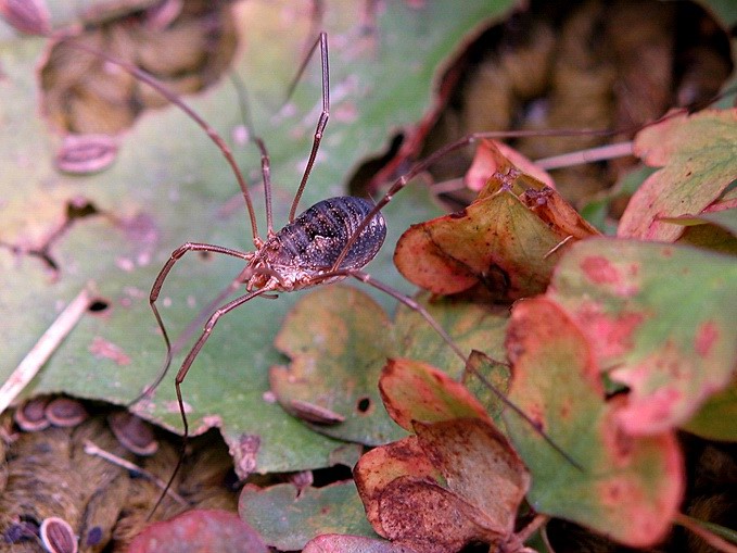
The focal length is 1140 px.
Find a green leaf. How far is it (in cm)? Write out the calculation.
Position in the image: (359, 355)
Opposite edges: (272, 386), (503, 316)
Size in the image = sqrt((503 - 272)^2 + (386 - 316)^2) = 241 px
Real size ≈ 1.1 cm
Distance = focal length * real size / size in the image = 1140 * 1.1 / 241 = 5.2 cm
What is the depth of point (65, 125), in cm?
6.7
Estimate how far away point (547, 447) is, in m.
0.04
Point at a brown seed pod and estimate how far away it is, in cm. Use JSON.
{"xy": [86, 153], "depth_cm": 6.6}
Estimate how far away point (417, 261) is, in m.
0.05
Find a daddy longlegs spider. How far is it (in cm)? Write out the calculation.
Position in the image: (302, 237)
Opposite edges: (154, 280), (614, 133)
Size in the image = sqrt((614 - 154)^2 + (280 - 133)^2) = 483 px
Real size ≈ 2.5 cm
Distance = focal length * real size / size in the image = 1140 * 2.5 / 483 = 5.9 cm
